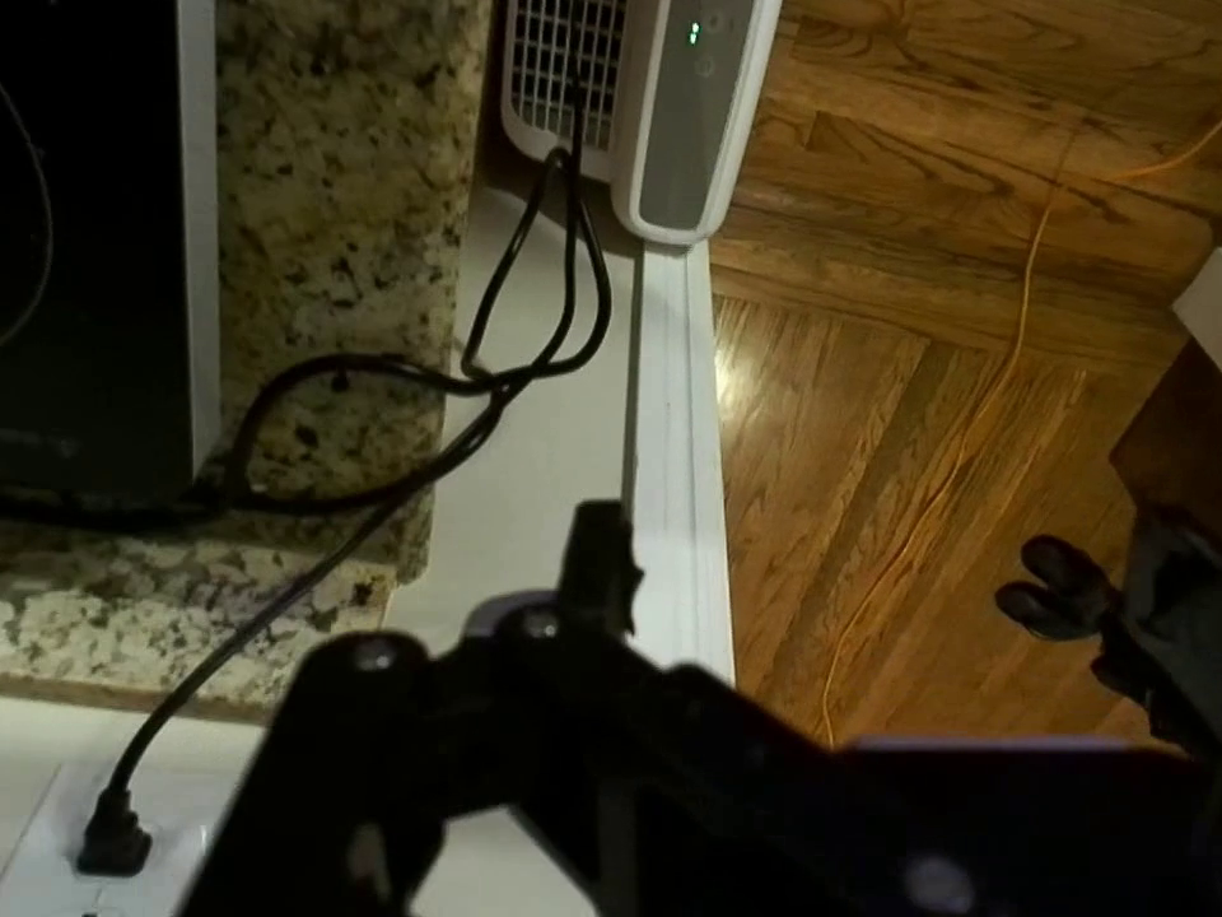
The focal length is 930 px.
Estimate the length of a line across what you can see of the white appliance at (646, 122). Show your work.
True size ≈ 24.1 cm
Edges: (503, 122), (751, 122)
Size in pixels = 751 - 503 = 248 px
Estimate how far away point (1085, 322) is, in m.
1.59
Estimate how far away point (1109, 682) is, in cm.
217.3
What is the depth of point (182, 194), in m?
0.33
